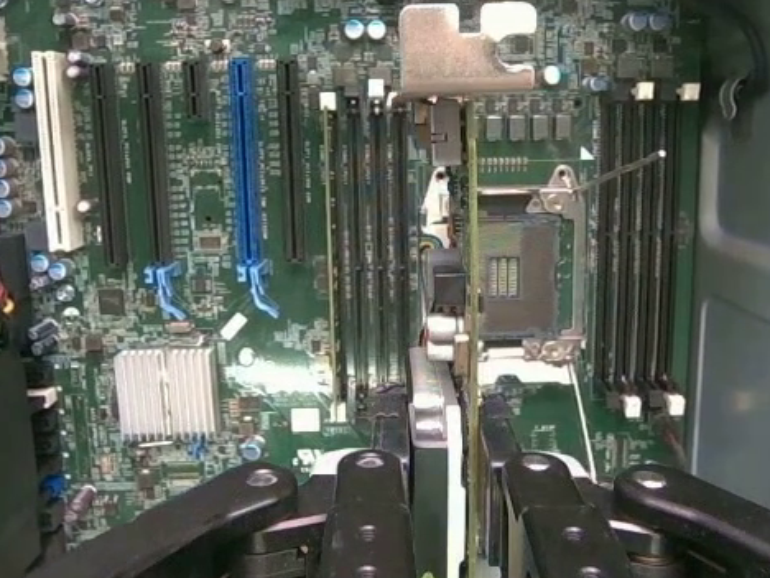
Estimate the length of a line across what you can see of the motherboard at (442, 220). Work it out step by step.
Physical size ~ 30.5 cm
Endpoints: (32, 256), (695, 199)
Size in the image = sqrt((695 - 32)**2 + (256 - 199)**2) = 665 px
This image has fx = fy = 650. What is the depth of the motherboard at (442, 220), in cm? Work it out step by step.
Depth = focal length * physical size / size in the image = 650 * 30.5 / 665 = 29.8 cm
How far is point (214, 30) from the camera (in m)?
0.285
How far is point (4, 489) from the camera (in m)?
0.262
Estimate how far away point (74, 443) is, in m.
0.308
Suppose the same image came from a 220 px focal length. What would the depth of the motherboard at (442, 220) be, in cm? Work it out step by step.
Depth = focal length * physical size / size in the image = 220 * 30.5 / 665 = 10.1 cm
